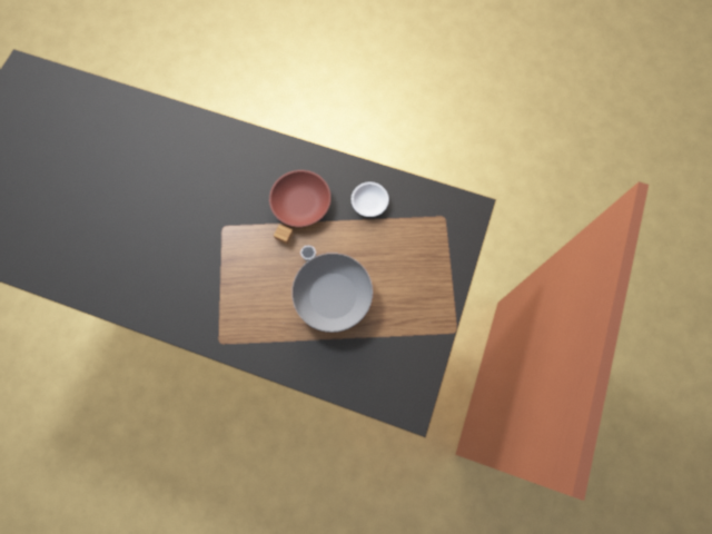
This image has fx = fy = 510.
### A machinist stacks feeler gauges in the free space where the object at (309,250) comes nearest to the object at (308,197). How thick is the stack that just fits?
~50 millimetres.

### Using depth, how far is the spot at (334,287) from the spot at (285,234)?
~168 millimetres.

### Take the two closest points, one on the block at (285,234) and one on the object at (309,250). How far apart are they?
~43 millimetres.

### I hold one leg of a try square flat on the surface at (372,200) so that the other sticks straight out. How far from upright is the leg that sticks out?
~1 degree.

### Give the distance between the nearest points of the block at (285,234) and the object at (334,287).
~79 millimetres.

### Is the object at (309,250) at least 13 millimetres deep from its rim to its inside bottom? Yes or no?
Yes.

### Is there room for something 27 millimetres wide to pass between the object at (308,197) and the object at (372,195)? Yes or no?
Yes.

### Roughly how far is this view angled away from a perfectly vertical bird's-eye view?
~17 degrees.

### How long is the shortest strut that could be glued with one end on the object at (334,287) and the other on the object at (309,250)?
~10 millimetres.

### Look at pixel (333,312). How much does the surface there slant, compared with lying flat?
~0 degrees.

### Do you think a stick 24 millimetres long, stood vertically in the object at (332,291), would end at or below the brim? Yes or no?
Yes.

